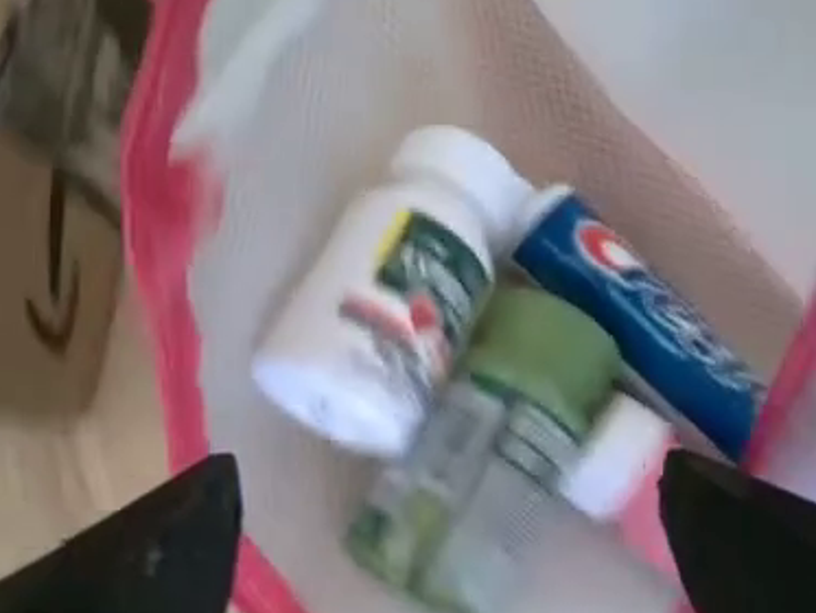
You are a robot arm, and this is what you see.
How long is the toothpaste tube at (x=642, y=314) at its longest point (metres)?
0.095 m end to end.
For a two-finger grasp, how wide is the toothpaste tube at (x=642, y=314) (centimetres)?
roughly 2.6 cm
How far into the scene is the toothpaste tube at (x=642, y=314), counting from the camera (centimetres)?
It's roughly 22.1 cm from the lens.
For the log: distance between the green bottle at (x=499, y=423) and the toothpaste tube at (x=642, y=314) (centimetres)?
Somewhere around 5.9 cm.
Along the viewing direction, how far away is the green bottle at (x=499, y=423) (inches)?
Approximately 8.1 in.
